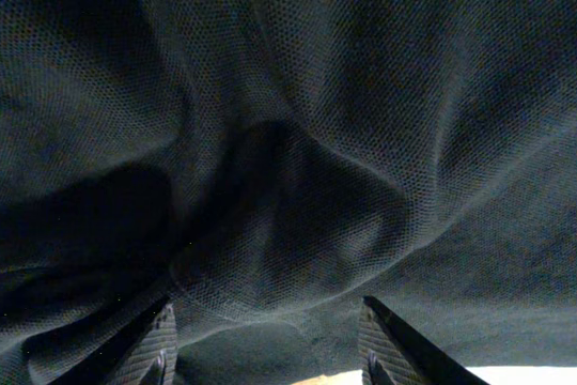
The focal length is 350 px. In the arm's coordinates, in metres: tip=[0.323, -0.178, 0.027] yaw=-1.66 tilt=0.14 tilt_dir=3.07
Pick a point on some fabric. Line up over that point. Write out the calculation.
Fabric: at (266, 159)
Going straight down, the gripper lands at: (266, 294)
Gap right in the image ≈ 0.000 m
Gap up in the image ≈ 0.031 m
Image right, in the arm's axes = (cos(yaw), sin(yaw)) = (cos(-1.66), sin(-1.66)) = (-0.089, -0.996)
Image up, in the arm's axes = (-sin(yaw), cos(yaw)) = (0.996, -0.089)
Move = gap right × image right + gap up × image up = 0.000 × (-0.089, -0.996) + 0.031 × (0.996, -0.089) = (0.031, -0.003) m
Goal = tip + move = (0.323, -0.178) + (0.031, -0.003) = (0.354, -0.181) m
Distance to move = √(0.031² + (-0.003)²) = 0.031 m
Lined up already (within 0.02 m)? 0.031 ≥ 0.02, so no
